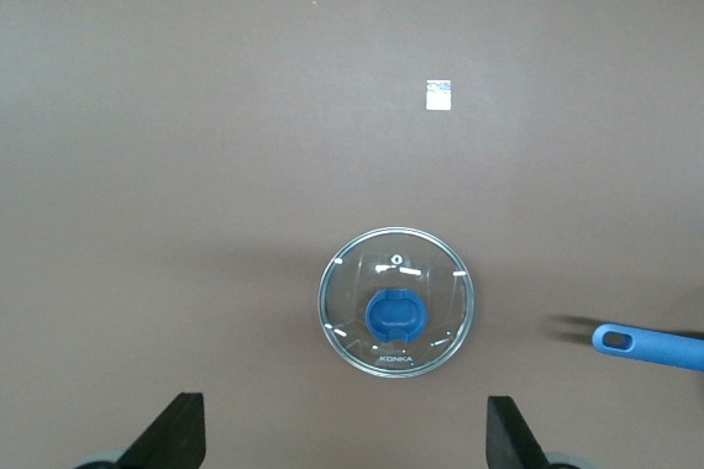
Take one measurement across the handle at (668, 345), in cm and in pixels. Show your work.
True size: about 2.9 cm
Edge pixels: (666, 364), (670, 333)
Apparent size = sqrt((670 - 666)^2 + (364 - 333)^2) = 31 px
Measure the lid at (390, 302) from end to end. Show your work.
True size: about 16.9 cm
Edge pixels: (319, 302), (473, 302)
Apparent size = 473 - 319 = 154 px
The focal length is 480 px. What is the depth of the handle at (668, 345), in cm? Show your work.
Distance = focal length * true size / apparent size = 480 * 2.9 / 31 = 44.9 cm
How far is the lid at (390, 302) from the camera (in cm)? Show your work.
Distance = focal length * true size / apparent size = 480 * 16.9 / 154 = 52.7 cm
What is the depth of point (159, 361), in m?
0.543
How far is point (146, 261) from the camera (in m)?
0.528
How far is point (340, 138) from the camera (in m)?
0.507
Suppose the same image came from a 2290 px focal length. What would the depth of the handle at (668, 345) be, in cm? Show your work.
Distance = focal length * true size / apparent size = 2290 * 2.9 / 31 = 214.2 cm
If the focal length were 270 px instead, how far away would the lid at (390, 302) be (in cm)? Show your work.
Distance = focal length * true size / apparent size = 270 * 16.9 / 154 = 29.6 cm
